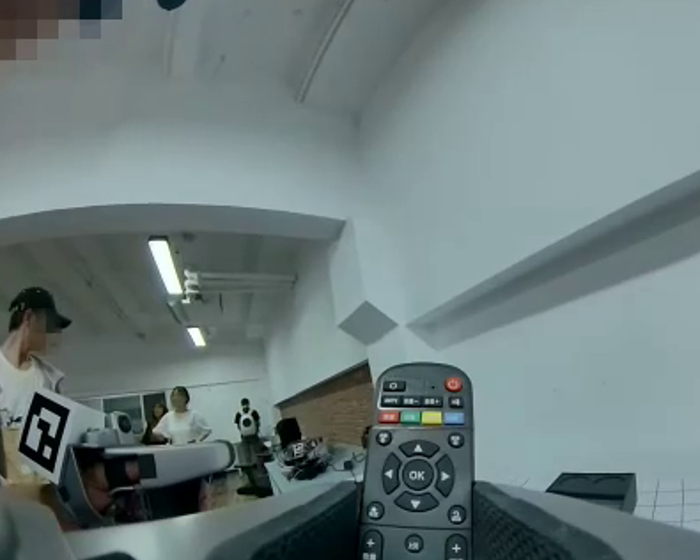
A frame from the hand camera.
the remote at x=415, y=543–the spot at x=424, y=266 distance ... 1154 mm
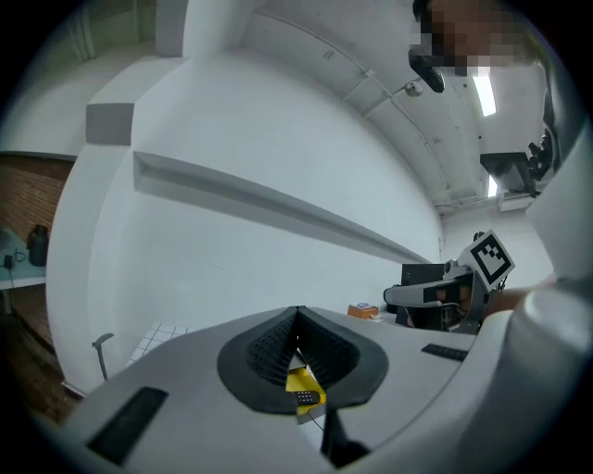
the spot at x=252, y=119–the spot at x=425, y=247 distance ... 2846 mm
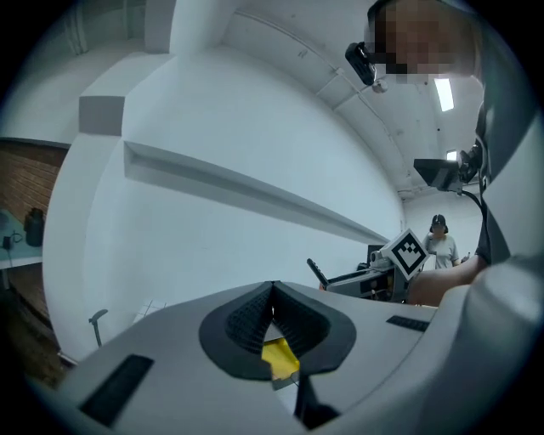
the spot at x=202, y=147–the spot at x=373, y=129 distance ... 2443 mm
